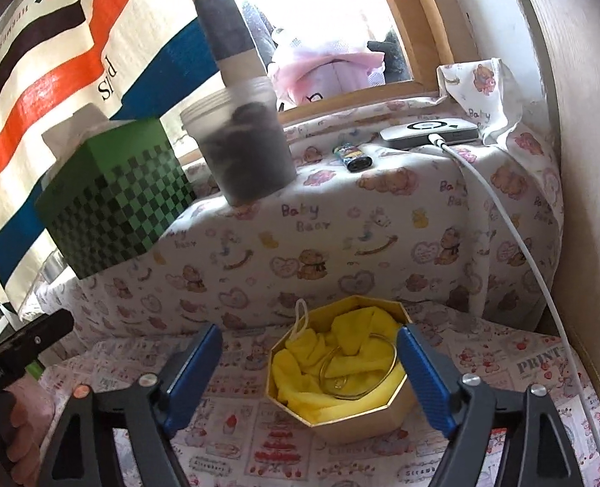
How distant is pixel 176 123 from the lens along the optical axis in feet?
0.919

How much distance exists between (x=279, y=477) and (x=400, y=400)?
0.360 feet

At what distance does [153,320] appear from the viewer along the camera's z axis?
0.322 m

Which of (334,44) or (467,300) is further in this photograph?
(334,44)

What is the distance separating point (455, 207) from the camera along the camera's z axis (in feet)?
0.643

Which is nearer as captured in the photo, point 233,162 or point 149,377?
point 149,377

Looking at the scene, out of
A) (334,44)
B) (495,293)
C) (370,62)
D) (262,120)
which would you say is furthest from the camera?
(370,62)

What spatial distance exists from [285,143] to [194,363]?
0.677ft

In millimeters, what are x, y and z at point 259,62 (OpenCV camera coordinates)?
(-39, -171, 201)

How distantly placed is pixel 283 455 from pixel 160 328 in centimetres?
26.4

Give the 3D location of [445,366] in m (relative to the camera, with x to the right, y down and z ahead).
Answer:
(0.051, 0.043, 0.074)

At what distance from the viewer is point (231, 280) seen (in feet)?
0.864

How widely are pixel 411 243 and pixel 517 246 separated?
0.417ft

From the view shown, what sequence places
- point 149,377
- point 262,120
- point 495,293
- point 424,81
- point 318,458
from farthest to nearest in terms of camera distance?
point 424,81 > point 495,293 > point 262,120 > point 318,458 > point 149,377

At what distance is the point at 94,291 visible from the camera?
1.024 ft

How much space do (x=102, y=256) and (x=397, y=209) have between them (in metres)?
0.314

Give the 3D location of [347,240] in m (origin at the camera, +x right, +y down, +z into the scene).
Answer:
(0.039, -0.003, 0.217)

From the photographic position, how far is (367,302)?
0.721ft

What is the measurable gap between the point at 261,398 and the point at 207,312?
0.131 m

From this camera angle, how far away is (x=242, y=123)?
201 millimetres

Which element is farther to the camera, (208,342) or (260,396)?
(260,396)

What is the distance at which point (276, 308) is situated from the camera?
277 millimetres

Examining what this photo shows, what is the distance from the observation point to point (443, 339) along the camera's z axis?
20.3cm
